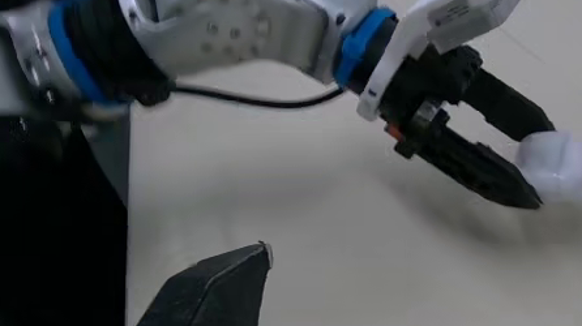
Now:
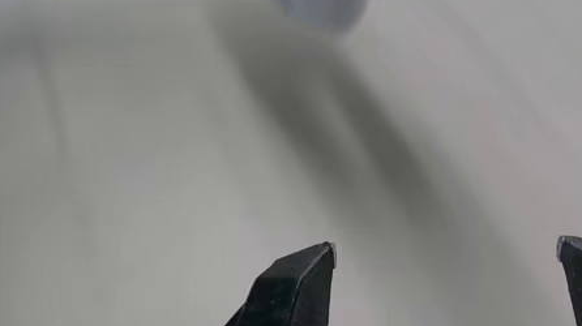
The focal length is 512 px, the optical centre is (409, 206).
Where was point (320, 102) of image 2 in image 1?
[483, 233]
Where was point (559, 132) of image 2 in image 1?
out of view
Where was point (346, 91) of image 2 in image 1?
[504, 222]
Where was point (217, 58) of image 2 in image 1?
[389, 202]
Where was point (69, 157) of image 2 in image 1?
[279, 291]
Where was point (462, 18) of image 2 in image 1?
out of view
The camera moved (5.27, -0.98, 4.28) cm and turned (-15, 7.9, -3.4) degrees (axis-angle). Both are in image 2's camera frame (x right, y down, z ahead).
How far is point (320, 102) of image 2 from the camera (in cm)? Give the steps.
Same point in image 1: (483, 233)
Lens distortion: small
Corrected for the turn = (483, 233) rotated by (15, -7.9, 3.4) degrees = (415, 100)
Shift in x = 415 - 320 = 95 px
Pixels from centre = 415 - 409 = 6 px
Depth = (focal length * move right - pixels from centre * move ahead) / shift = (512 * 5.27 - 6 * 4.28) / 95 = (2698.24 - 25.68) / 95 = 2672.56 / 95 = 28.1 cm
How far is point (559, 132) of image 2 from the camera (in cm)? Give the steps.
Same point in image 1: out of view, so can't triangulate
Depth by eye ~ 27.5 cm
